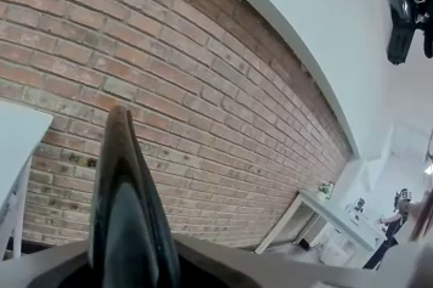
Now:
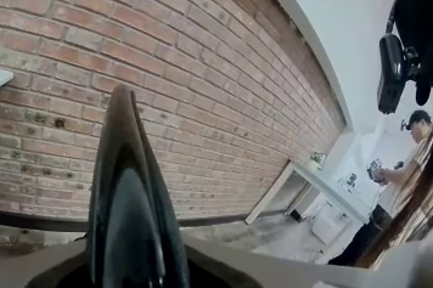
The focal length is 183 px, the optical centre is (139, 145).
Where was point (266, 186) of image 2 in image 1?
[276, 217]
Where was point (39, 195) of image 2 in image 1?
[64, 227]
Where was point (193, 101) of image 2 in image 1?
[214, 144]
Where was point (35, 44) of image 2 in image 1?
[76, 91]
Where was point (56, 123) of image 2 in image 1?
[88, 163]
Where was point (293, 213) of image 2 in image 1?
[302, 242]
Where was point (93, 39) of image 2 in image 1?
[129, 89]
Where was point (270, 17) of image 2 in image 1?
[284, 63]
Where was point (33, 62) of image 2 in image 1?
[72, 107]
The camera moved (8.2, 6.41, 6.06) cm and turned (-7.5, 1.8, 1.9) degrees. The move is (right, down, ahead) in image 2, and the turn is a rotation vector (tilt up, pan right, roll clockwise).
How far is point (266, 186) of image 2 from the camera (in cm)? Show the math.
Same point in image 1: (276, 217)
Lens distortion: too large to triangulate
Depth: about 140.3 cm
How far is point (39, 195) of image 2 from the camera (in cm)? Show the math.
Same point in image 1: (64, 227)
Lens distortion: too large to triangulate
Depth: about 74.5 cm
